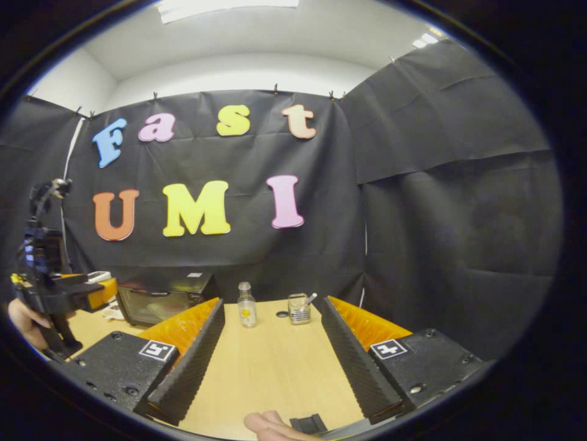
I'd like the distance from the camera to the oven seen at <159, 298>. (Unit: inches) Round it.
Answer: 19
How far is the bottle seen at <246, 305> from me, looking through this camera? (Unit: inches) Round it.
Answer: 23
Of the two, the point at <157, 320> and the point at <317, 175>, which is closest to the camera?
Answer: point at <157, 320>
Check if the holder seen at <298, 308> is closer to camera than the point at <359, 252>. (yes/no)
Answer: yes
